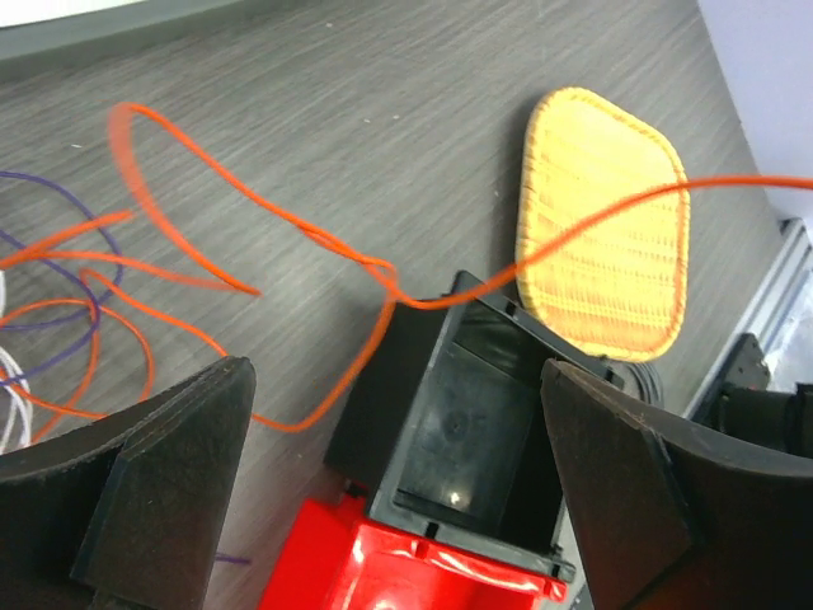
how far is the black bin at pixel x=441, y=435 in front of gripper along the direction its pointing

Roughly 5.8 centimetres.

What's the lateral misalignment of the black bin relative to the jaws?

Close to 2.5 centimetres to the right.

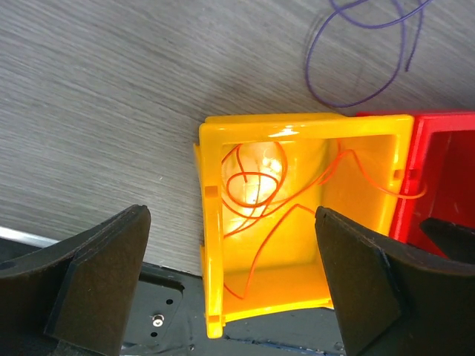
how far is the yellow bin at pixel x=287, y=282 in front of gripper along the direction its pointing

Roughly 1.3 centimetres.

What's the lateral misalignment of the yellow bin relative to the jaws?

Close to 4.7 centimetres to the right.

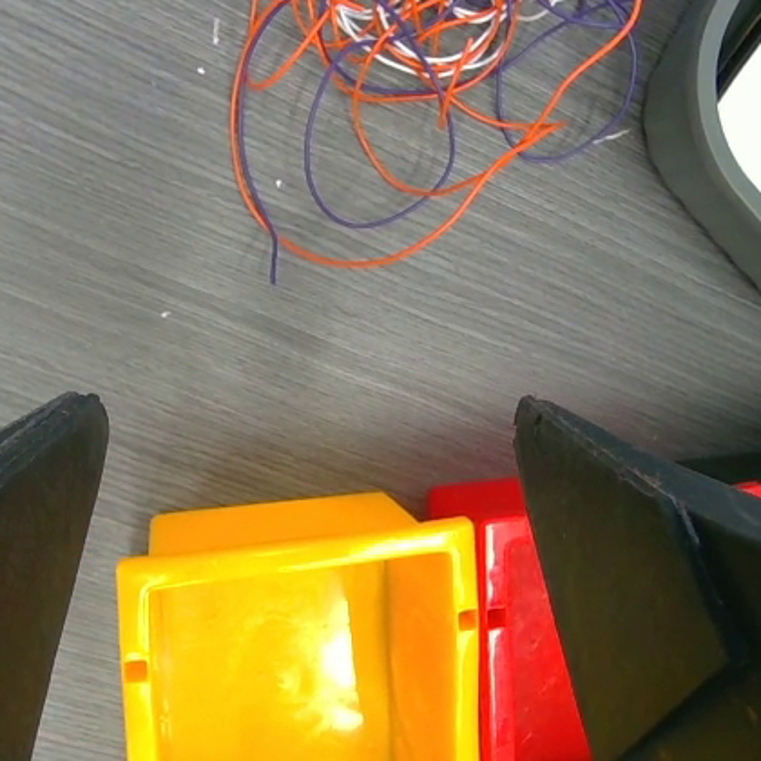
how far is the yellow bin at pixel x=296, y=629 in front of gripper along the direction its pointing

Roughly 1.5 centimetres.

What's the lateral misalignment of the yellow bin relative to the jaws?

Close to 0.9 centimetres to the left.

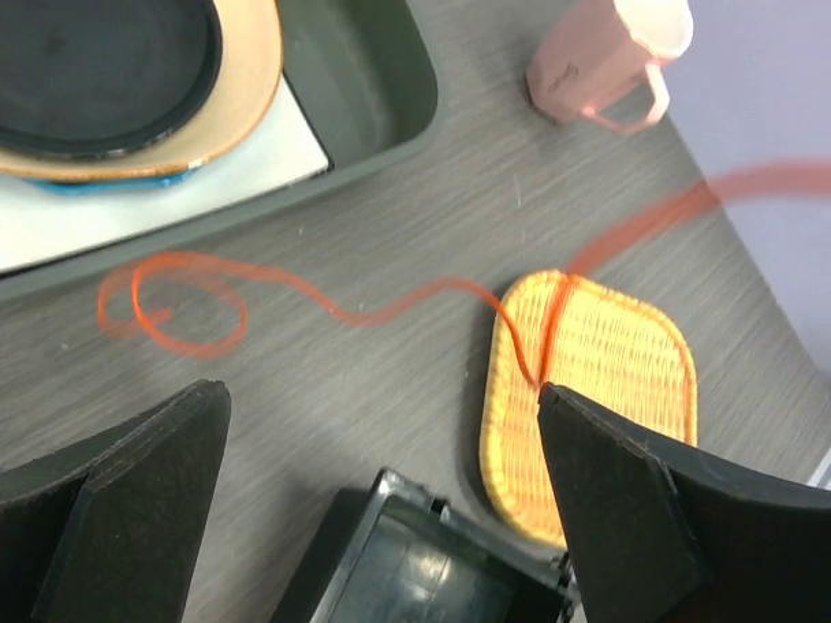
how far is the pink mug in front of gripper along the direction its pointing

Roughly 31.9 centimetres.

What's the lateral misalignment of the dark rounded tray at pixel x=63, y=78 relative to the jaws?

Close to 15.9 centimetres to the left.

